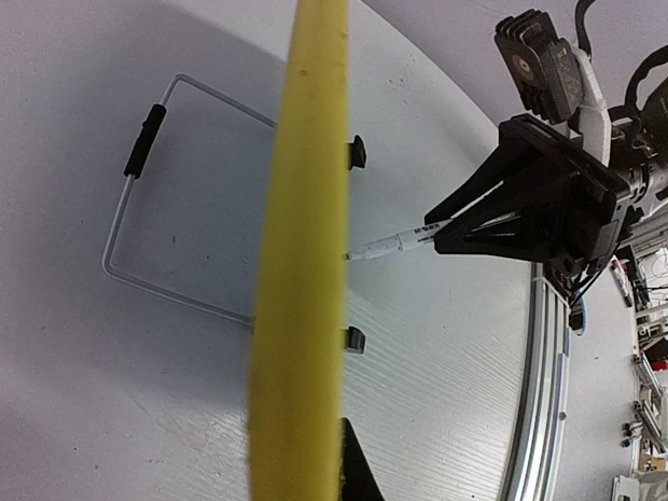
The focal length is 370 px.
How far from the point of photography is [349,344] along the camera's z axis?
23.1 cm

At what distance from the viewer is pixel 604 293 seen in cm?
61.0

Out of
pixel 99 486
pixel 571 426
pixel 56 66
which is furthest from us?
pixel 571 426

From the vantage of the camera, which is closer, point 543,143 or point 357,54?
point 543,143

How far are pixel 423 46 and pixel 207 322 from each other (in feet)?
1.74

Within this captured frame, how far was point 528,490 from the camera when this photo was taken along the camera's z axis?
11.65 inches

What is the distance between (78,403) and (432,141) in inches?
16.54

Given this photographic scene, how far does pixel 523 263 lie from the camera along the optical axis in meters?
0.44

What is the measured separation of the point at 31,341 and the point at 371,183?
0.28 m

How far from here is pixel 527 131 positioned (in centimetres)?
20.2

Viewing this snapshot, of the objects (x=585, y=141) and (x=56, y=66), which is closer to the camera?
(x=585, y=141)

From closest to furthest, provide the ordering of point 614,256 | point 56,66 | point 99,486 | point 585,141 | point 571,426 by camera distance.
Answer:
1. point 99,486
2. point 585,141
3. point 56,66
4. point 571,426
5. point 614,256

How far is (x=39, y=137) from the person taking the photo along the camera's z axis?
175 millimetres

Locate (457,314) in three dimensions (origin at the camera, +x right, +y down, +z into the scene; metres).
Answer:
(0.117, 0.060, 0.331)

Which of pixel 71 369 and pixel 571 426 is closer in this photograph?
pixel 71 369

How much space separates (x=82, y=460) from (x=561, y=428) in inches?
18.87

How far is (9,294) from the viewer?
5.63 inches

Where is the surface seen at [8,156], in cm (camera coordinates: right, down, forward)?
(-20.2, -5.8, 16.0)

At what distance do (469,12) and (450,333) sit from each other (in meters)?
0.47

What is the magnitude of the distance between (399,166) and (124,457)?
33.3 centimetres

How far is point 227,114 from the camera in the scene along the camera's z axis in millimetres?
263

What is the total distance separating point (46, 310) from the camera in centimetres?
15.4

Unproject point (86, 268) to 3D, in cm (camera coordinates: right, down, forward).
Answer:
(-13.9, 1.1, 17.4)
